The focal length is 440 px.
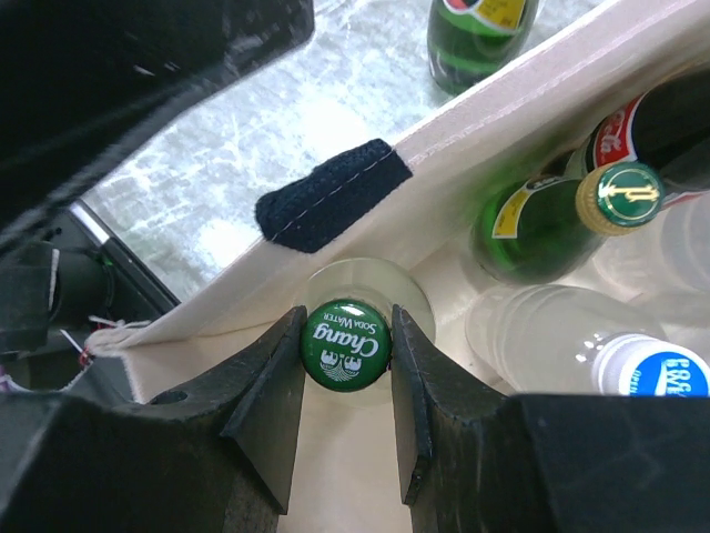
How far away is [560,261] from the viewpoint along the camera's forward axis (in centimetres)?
23.0

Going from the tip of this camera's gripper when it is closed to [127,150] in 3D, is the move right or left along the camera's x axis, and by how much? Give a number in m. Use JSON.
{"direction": "left", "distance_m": 0.032}

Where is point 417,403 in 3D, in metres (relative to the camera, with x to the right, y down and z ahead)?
(0.004, 0.011, 0.033)

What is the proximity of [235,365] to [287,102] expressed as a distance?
319 millimetres

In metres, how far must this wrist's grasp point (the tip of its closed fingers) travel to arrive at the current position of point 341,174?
0.060

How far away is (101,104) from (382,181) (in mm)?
66

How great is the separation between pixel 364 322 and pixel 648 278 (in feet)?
0.795

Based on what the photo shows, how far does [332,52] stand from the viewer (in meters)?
0.367

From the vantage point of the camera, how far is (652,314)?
0.301 m

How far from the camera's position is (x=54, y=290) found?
0.305 m

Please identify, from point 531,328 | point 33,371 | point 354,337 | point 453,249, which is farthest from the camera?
point 33,371

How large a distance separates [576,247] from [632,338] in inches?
2.79

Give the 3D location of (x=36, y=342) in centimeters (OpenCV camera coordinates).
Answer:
(-20.5, 4.9, 27.0)

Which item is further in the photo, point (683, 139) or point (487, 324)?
point (487, 324)

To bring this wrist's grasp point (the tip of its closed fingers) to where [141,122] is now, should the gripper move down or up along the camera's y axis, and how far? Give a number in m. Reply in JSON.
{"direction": "up", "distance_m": 0.040}

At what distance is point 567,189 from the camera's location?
7.89 inches

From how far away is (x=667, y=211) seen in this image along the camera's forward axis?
24.2 cm

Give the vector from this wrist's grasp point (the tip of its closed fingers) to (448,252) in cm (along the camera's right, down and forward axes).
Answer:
(7.4, -2.7, 20.0)

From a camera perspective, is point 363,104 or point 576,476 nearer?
point 576,476

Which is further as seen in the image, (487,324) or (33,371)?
(33,371)

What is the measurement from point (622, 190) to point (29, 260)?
31.9 cm

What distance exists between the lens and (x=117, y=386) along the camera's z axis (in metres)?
0.361

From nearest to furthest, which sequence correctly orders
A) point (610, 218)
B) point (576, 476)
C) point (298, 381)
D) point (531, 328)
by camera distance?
point (576, 476) → point (298, 381) → point (610, 218) → point (531, 328)

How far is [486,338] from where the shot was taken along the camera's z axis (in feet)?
0.920

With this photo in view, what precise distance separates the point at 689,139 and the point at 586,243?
5.8 cm

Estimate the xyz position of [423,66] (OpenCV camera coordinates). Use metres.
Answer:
(0.050, -0.164, 0.360)

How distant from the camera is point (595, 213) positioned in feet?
0.546
